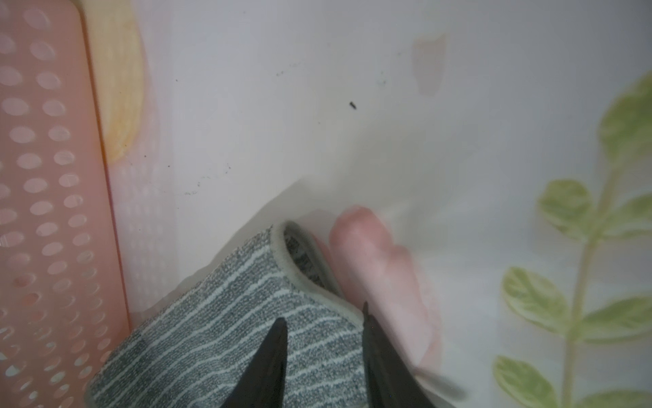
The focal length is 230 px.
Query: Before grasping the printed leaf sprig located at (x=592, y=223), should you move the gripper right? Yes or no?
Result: Yes.
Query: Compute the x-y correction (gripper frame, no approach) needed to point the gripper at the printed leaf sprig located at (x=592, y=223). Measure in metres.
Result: Right by 0.101 metres; up by 0.043 metres.
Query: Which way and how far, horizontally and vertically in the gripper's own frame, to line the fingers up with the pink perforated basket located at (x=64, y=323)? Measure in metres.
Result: Left by 0.205 metres; down by 0.073 metres.
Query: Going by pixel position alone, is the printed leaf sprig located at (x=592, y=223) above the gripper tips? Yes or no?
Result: Yes.
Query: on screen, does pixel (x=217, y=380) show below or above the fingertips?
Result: Below.
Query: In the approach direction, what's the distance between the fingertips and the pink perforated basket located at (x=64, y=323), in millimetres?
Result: 56 millimetres.
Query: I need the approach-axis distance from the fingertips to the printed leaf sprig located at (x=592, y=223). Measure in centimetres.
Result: 1.2 centimetres.
